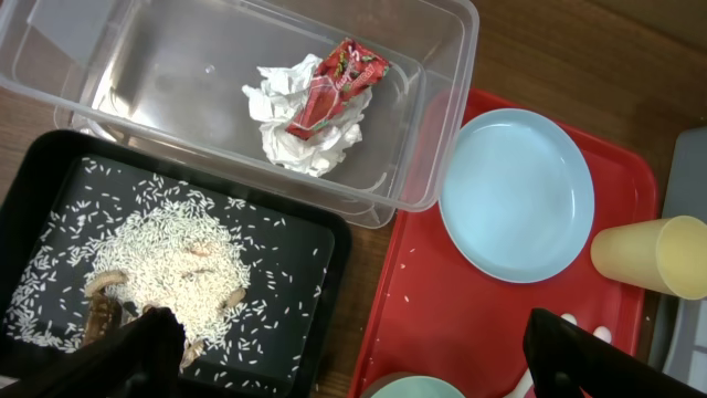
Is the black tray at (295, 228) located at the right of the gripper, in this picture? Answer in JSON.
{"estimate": false}

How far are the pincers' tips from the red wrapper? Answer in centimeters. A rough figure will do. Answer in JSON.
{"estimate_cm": 30}

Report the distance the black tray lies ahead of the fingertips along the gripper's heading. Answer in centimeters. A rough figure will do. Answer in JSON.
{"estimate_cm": 23}

